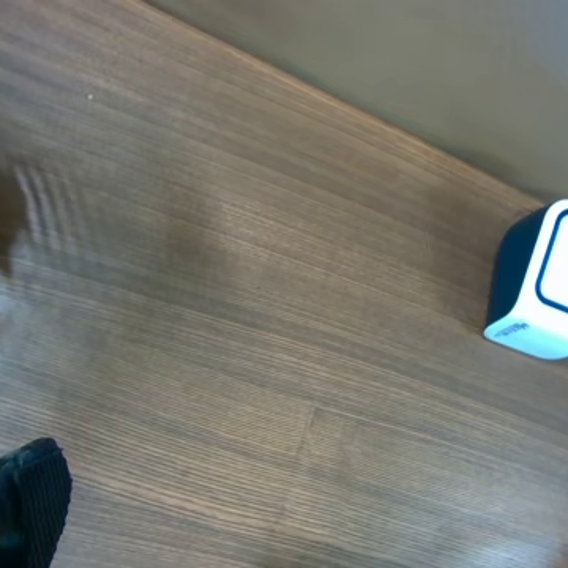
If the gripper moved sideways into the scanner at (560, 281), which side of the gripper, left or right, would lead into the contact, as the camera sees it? Right.
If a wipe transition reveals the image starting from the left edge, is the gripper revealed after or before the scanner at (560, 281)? Before.
